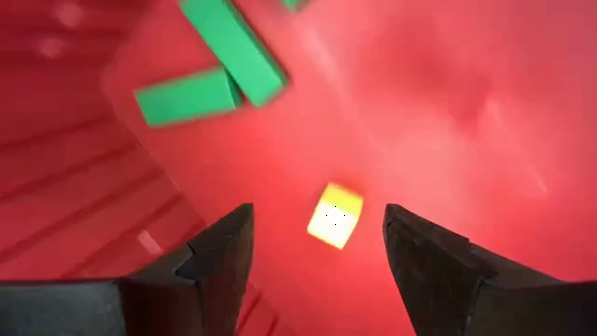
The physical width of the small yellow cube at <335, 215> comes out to 0.031 m.
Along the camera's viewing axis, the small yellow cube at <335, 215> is 0.221 m out.
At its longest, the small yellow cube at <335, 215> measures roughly 0.044 m.
